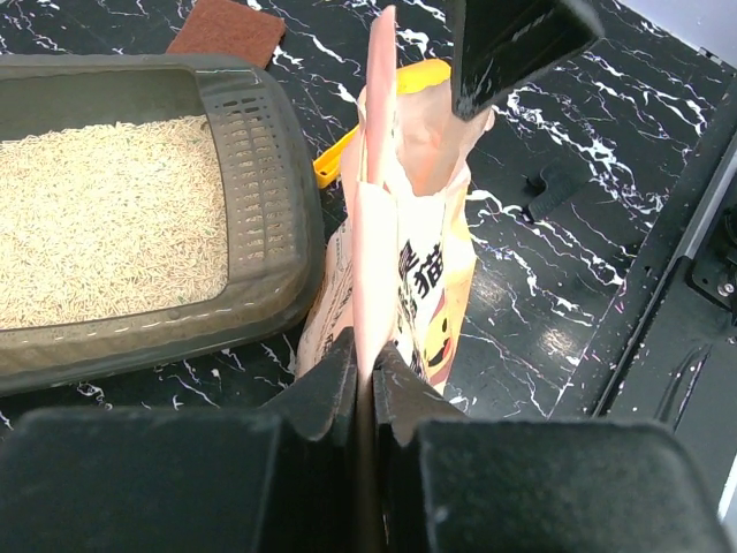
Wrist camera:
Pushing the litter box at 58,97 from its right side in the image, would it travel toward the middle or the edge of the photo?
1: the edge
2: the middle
1

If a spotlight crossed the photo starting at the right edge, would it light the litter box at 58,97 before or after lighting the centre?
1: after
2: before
1

